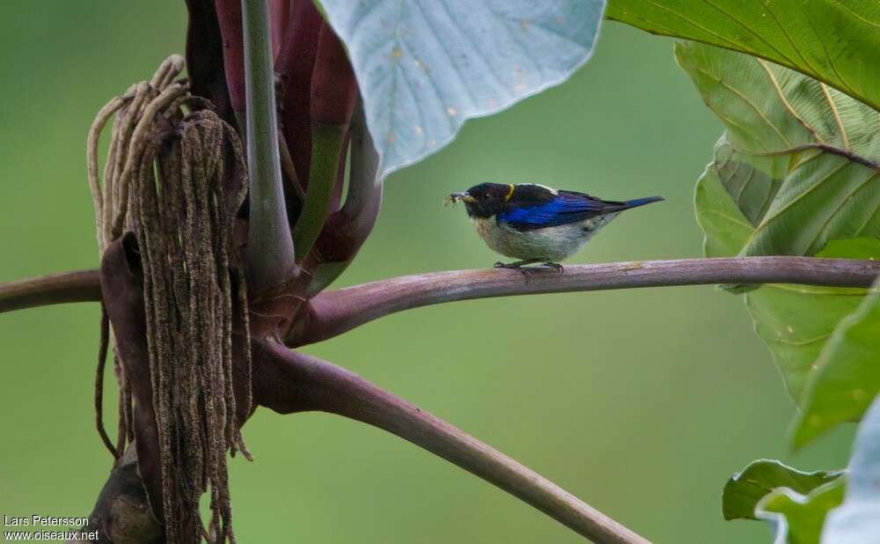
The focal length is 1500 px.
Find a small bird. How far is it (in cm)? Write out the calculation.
Pixel: (538, 220)
Edge pixels: (446, 199), (663, 199)
Span in pixels = 663 - 446 = 217 px
Physical span: about 12.5 cm
Depth = focal length * physical span / span in pixels = 1500 * 12.5 / 217 = 86.4 cm
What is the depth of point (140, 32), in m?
1.053
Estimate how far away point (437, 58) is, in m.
0.453
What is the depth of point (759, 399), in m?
1.059
